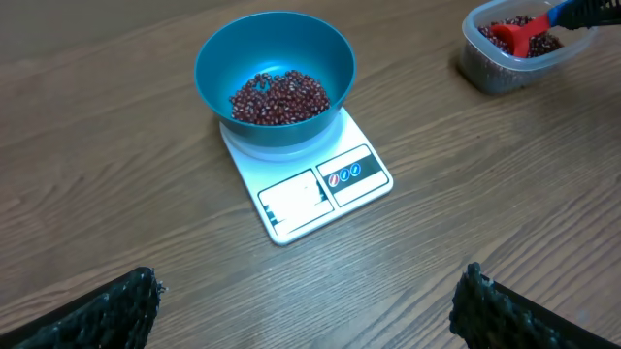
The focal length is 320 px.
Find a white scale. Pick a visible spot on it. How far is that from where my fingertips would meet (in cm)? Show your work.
Where the fingertips would meet: pixel (308, 286), depth ≈ 9.5 cm
White scale: pixel (311, 179), depth ≈ 35.5 cm
Forward = object depth - fingertip depth = 35.5 - 9.5 = 26.0 cm
Right of the fingertips ≈ 0.1 cm
Down from the fingertips ≈ -2.9 cm
Straight-line distance = sqrt(forward^2 + right^2 + down^2) = sqrt(26.0^2 + 0.1^2 + (-2.9)^2) = 26.2 cm
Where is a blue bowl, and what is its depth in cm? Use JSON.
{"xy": [273, 43], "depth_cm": 38.9}
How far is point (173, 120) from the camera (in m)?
0.422
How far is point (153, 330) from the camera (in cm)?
30.1
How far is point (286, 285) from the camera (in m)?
0.321
